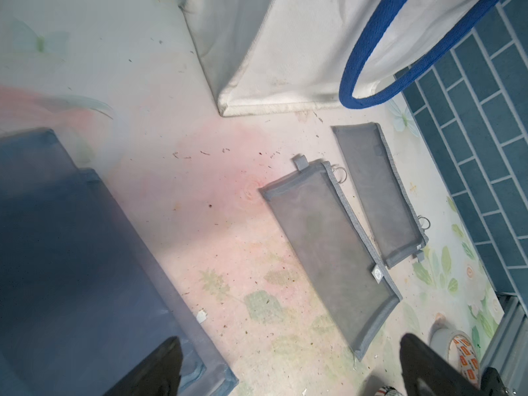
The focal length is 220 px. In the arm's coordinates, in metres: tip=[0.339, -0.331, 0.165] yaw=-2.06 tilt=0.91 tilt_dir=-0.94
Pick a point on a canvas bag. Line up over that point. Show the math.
Canvas bag: at (275, 48)
Spot straight below the gripper: (217, 312)
Gap right in the image: about 0.012 m
Gap up in the image: about 0.229 m
Image right, in the arm's axes = (cos(yaw), sin(yaw)) = (cos(-2.06), sin(-2.06)) = (-0.470, -0.883)
Image up, in the arm's axes = (-sin(yaw), cos(yaw)) = (0.883, -0.470)
Move = gap right * image right + gap up * image up = 0.012 * (-0.470, -0.883) + 0.229 * (0.883, -0.470) = (0.197, -0.118) m
New position = tip + move = (0.339, -0.331) + (0.197, -0.118) = (0.536, -0.449) m
Distance to move = sqrt(0.197^2 + (-0.118)^2) = 0.230 m
Lined up to begin with (within 0.02 m)? 0.230 >= 0.02, so no
